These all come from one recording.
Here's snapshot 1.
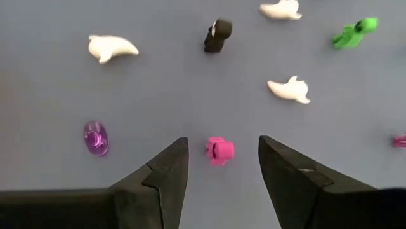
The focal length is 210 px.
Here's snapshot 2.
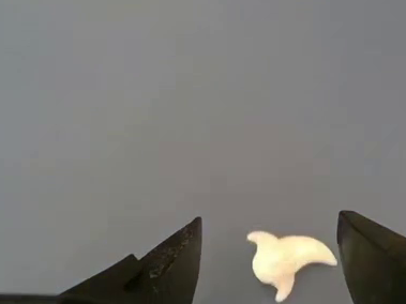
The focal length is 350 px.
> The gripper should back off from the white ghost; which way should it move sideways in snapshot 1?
right
